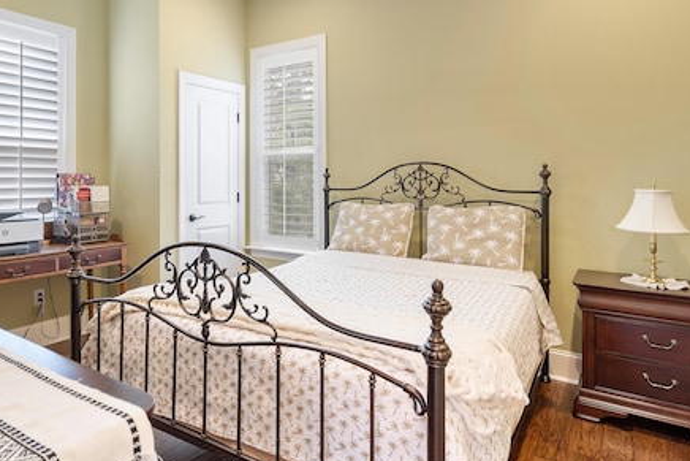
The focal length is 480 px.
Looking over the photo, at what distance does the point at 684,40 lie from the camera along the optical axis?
111 inches

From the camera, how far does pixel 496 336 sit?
1.86 metres

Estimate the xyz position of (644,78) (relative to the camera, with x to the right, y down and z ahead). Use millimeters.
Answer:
(1738, -896, 2916)

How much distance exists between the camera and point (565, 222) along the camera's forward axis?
126 inches

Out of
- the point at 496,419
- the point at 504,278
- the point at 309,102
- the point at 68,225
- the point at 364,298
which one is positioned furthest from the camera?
the point at 309,102

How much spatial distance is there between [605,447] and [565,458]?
0.26 m

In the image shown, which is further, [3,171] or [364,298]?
[3,171]

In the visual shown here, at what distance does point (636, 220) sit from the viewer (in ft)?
8.63

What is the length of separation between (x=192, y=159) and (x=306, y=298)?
2.20 meters

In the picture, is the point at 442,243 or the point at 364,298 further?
the point at 442,243

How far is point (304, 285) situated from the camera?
2506 mm

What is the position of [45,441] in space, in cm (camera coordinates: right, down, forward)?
(-43, 30, 67)

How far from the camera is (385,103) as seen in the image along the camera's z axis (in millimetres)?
3754

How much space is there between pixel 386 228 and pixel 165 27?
7.59 ft

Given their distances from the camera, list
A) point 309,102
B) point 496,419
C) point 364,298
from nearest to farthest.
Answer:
point 496,419 < point 364,298 < point 309,102

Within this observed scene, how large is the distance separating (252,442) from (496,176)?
2401 mm

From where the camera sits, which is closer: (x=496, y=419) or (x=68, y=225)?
(x=496, y=419)

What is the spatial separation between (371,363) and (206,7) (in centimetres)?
353

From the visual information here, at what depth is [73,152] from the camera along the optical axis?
12.0ft

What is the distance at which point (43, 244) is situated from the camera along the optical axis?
332cm

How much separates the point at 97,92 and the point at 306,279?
260 centimetres

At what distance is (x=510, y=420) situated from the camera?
5.89 ft

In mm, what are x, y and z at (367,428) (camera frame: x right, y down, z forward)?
(65, 616, 1563)
